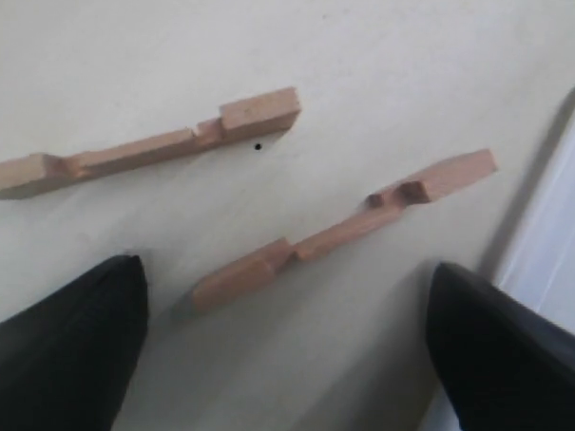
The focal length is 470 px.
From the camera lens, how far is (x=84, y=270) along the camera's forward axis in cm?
12.4

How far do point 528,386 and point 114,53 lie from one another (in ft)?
0.395

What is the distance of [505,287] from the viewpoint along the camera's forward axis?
0.129 m

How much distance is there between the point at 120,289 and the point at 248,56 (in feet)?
0.224

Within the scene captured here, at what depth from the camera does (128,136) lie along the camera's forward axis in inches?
4.90

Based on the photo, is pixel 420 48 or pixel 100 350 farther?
pixel 420 48

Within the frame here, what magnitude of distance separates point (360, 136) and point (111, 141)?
0.220ft

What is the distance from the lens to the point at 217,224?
4.95 inches

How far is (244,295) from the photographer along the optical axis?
0.126m

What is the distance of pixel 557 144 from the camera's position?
0.130 metres

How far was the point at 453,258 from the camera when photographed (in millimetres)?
128

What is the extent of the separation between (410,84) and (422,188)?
3.2 centimetres

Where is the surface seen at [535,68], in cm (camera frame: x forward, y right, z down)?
(13.0, 6.9, -4.1)

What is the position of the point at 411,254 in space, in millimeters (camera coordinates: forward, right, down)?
(128, 34, 11)

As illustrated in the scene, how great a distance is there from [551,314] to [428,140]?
0.191 feet

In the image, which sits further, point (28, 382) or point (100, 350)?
point (100, 350)

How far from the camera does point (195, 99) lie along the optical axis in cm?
12.5

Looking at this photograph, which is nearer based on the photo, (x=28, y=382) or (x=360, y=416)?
(x=28, y=382)

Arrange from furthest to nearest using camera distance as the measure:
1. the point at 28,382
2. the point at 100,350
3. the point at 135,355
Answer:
the point at 135,355
the point at 100,350
the point at 28,382

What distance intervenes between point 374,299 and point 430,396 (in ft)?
0.096

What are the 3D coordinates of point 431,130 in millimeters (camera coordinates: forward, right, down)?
(129, 40, -24)

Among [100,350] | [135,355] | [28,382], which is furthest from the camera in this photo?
[135,355]

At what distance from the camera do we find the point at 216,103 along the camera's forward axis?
0.126 m
